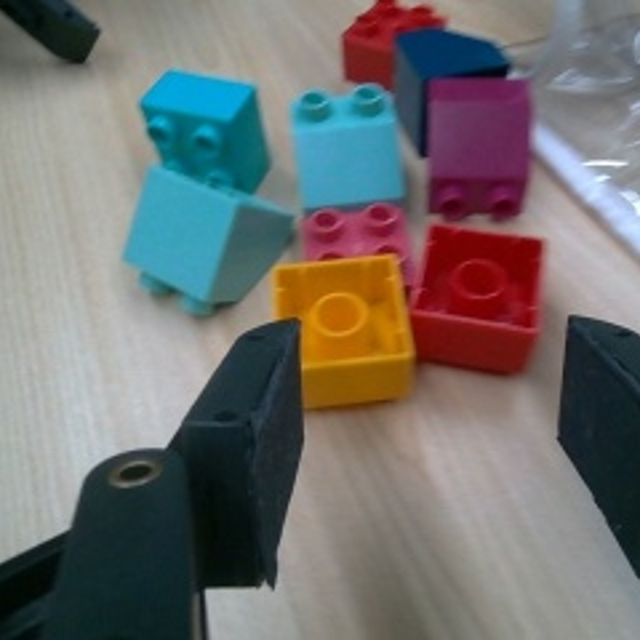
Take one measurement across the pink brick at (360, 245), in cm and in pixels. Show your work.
True size ≈ 3.2 cm
Opposite edges: (302, 245), (409, 245)
Size in pixels = 409 - 302 = 107 px
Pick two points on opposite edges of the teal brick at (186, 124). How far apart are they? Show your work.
True size ≈ 3.8 cm
Opposite edges: (142, 114), (264, 142)
Size in pixels = √((264 - 142)² + (142 - 114)²) = 125 px
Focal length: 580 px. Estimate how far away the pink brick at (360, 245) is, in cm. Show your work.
Depth = focal length · true size / size in pixels = 580 · 3.2 / 107 = 17.3 cm
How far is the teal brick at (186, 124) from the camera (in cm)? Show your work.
Depth = focal length · true size / size in pixels = 580 · 3.8 / 125 = 17.6 cm
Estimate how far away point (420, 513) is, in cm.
13.5
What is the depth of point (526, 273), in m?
0.156
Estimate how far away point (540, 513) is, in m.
0.135
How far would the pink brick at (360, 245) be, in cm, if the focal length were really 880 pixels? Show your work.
Depth = focal length · true size / size in pixels = 880 · 3.2 / 107 = 26.3 cm
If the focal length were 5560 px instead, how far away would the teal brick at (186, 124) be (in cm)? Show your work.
Depth = focal length · true size / size in pixels = 5560 · 3.8 / 125 = 169.0 cm
